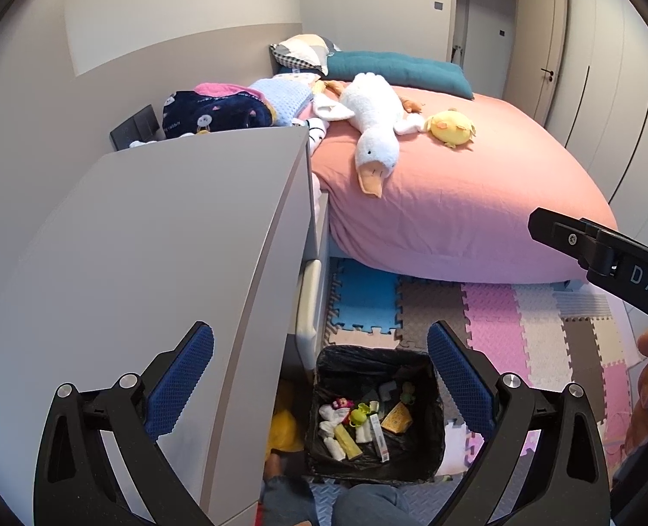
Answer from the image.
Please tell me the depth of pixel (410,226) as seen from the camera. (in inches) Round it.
33 inches.
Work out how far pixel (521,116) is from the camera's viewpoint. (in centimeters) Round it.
134 centimeters.
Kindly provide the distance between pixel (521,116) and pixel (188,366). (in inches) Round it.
90 inches.
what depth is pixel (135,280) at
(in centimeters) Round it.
20 centimeters.
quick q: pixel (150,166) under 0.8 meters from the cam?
Yep.
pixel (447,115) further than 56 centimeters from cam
Yep.
